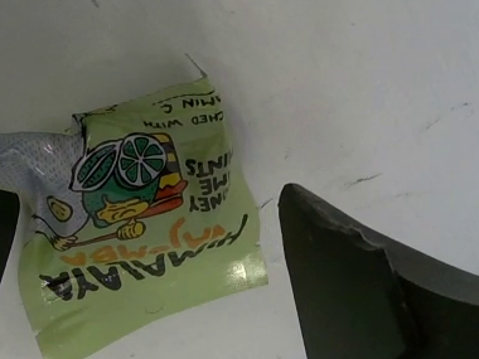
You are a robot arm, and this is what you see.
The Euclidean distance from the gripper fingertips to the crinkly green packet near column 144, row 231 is 0.6 in.
